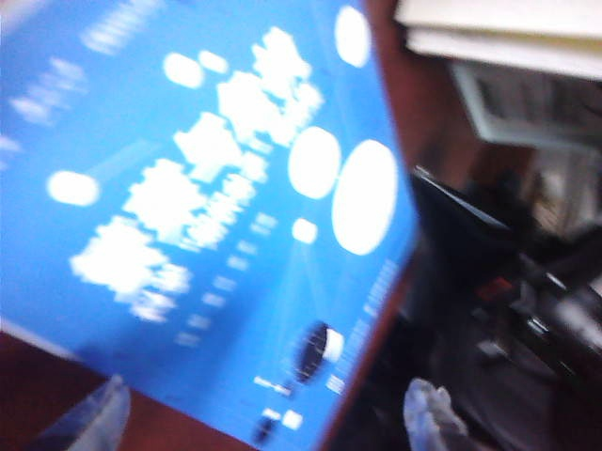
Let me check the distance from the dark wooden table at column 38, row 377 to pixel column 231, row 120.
approximately 0.090 meters
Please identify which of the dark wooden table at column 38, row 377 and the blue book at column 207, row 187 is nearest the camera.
the dark wooden table
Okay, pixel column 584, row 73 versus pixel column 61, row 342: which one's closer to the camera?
pixel column 61, row 342
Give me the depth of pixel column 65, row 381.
approximately 0.117 meters
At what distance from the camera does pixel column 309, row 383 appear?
approximately 0.209 meters
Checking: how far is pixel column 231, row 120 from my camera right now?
approximately 0.137 meters
